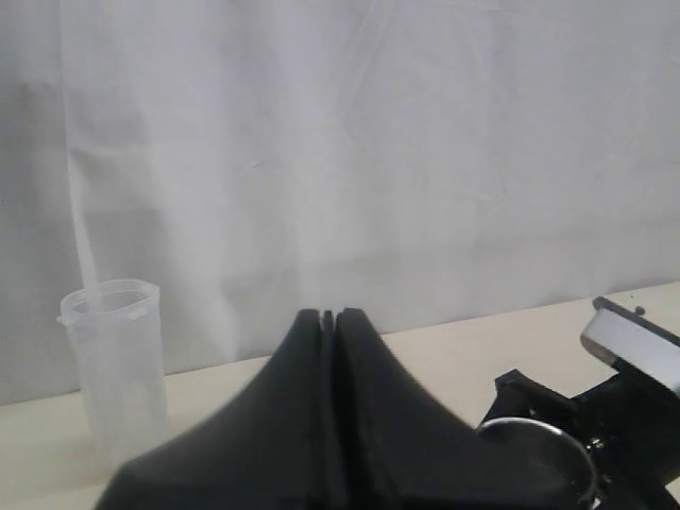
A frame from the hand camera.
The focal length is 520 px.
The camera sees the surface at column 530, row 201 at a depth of 764 mm.
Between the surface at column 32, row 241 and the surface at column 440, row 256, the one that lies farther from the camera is the surface at column 440, row 256.
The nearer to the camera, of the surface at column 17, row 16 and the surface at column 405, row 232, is the surface at column 17, row 16.
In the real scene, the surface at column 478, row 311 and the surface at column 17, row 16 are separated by 677 mm, point to point.
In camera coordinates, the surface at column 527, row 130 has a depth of 730 mm.
